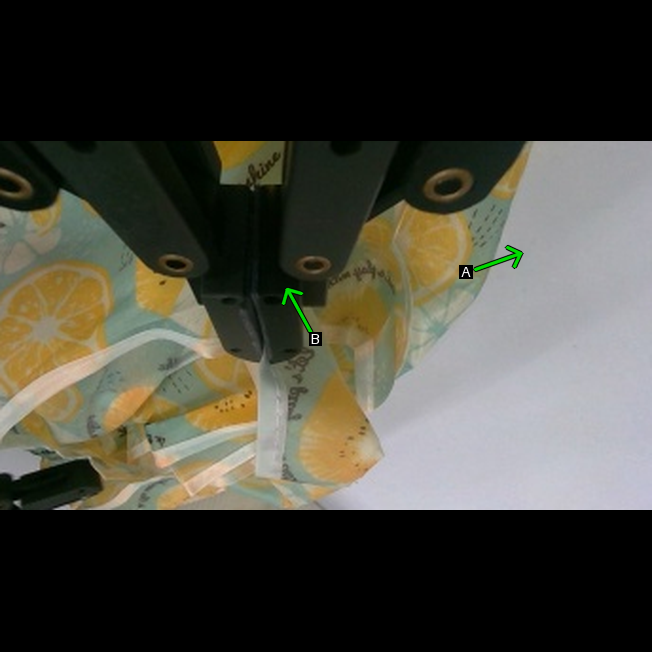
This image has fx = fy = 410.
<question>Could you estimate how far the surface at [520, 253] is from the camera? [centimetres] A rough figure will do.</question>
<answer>around 19 centimetres</answer>
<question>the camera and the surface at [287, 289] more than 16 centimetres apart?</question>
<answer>no</answer>
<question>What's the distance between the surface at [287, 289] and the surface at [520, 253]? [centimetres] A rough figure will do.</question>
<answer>around 14 centimetres</answer>
